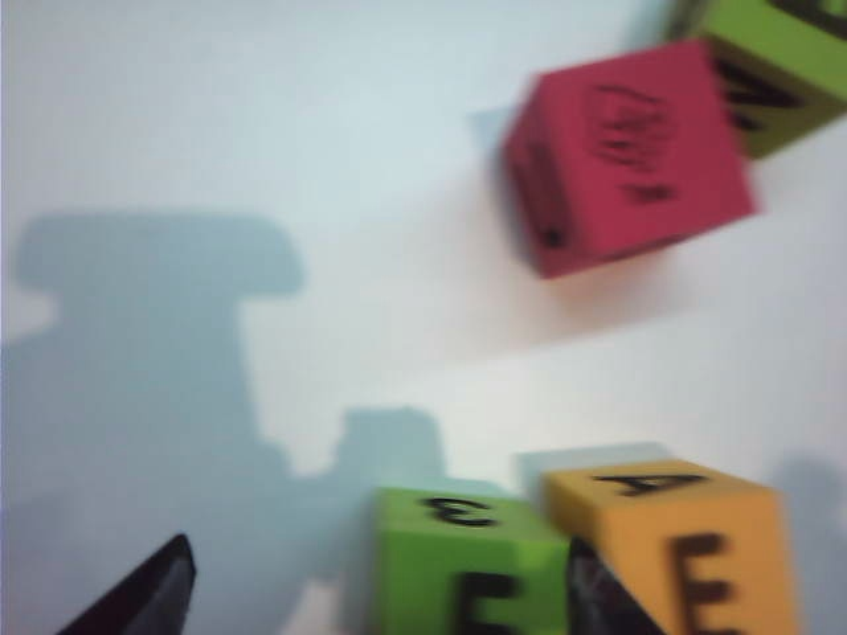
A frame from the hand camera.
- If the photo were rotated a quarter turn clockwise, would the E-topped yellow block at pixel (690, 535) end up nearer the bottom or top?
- Bottom.
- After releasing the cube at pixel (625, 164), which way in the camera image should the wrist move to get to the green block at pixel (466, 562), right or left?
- Left.
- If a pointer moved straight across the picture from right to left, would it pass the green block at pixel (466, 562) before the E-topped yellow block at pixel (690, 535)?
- No.
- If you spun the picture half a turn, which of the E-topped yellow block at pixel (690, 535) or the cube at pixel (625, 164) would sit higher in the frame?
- The E-topped yellow block.
